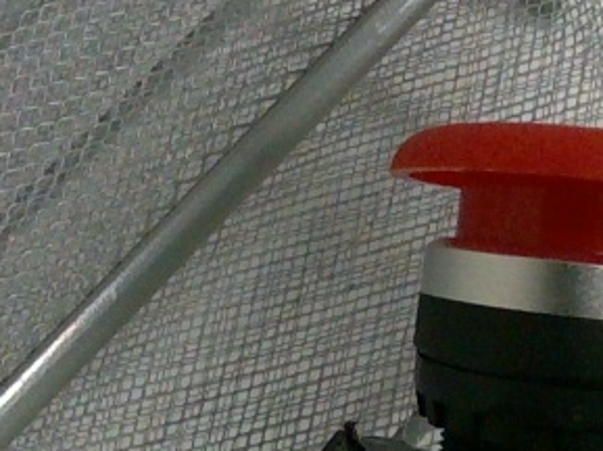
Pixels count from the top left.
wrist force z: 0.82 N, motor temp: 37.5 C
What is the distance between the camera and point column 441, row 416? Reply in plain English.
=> The distance between the lens and point column 441, row 416 is 3.2 inches.
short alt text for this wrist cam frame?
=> Mushroom button beside a diagonal rod and mesh
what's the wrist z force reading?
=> 0.82 N
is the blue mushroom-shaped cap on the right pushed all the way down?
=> the cap is red, not blue, and it looks raised
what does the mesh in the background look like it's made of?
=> metal wire
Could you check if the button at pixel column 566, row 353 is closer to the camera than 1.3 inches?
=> no
